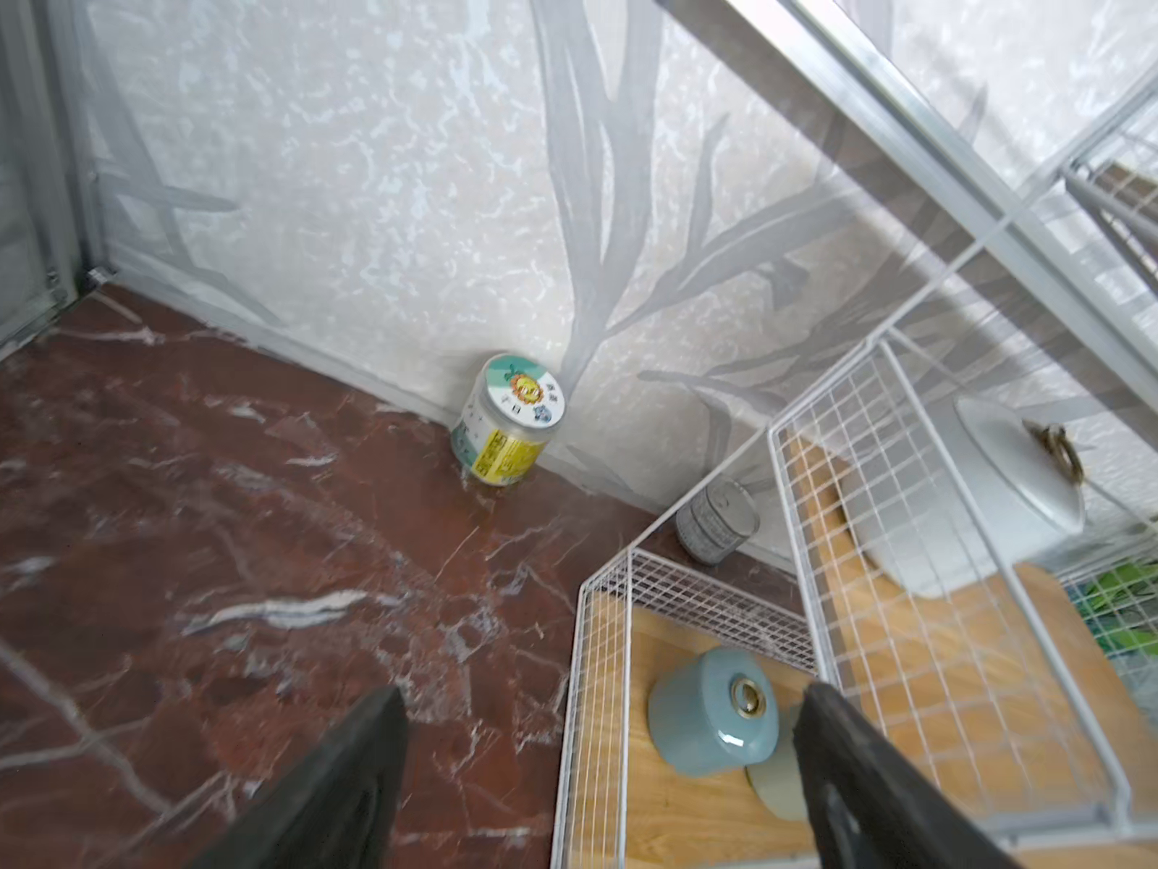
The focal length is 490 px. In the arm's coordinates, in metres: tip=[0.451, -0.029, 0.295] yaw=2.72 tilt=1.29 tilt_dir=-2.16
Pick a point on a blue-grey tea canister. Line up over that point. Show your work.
Blue-grey tea canister: at (713, 716)
Spot straight below the gripper: (343, 862)
Offset right in the picture ≈ 0.209 m
Offset up in the picture ≈ 0.078 m
Picture right, in the arm's axes = (cos(yaw), sin(yaw)) = (cos(2.72), sin(2.72)) = (-0.912, 0.409)
Picture up, in the arm's axes = (-sin(yaw), cos(yaw)) = (-0.409, -0.912)
Move = offset right × picture right + offset up × picture up = 0.209 × (-0.912, 0.409) + 0.078 × (-0.409, -0.912) = (-0.223, 0.014) m
New position = tip + move = (0.451, -0.029) + (-0.223, 0.014) = (0.228, -0.015) m
Distance to move = √((-0.223)² + 0.014²) = 0.223 m
Already lined up (within 0.02 m)? 0.223 ≥ 0.02, so no
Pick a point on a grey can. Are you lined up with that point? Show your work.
Grey can: at (718, 520)
Spot straight below the gripper: (343, 862)
Offset right in the picture ≈ 0.272 m
Offset up in the picture ≈ 0.272 m
Picture right, in the arm's axes = (cos(yaw), sin(yaw)) = (cos(2.72), sin(2.72)) = (-0.912, 0.409)
Picture up, in the arm's axes = (-sin(yaw), cos(yaw)) = (-0.409, -0.912)
Move = offset right × picture right + offset up × picture up = 0.272 × (-0.912, 0.409) + 0.272 × (-0.409, -0.912) = (-0.359, -0.137) m
New position = tip + move = (0.451, -0.029) + (-0.359, -0.137) = (0.092, -0.166) m
Distance to move = √((-0.359)² + (-0.137)²) = 0.384 m
Lined up (within 0.02 m)? 0.384 ≥ 0.02, so no
